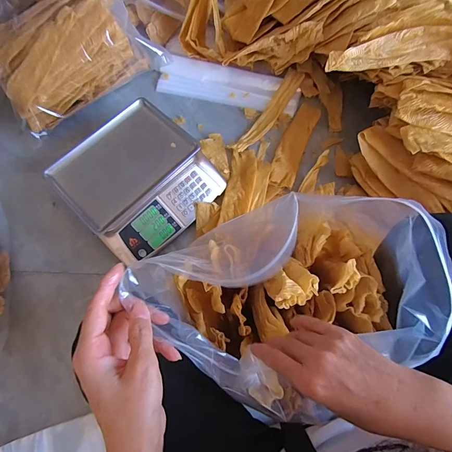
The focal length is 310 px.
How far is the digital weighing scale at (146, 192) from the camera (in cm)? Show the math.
Endpoints: (85, 224), (193, 138)
Actual size ≈ 35.7 cm
Apparent size = √((193 − 85)² + (224 − 138)²) = 138 px
Depth = focal length × actual size ÷ apparent size = 310 × 35.7 ÷ 138 = 80.2 cm
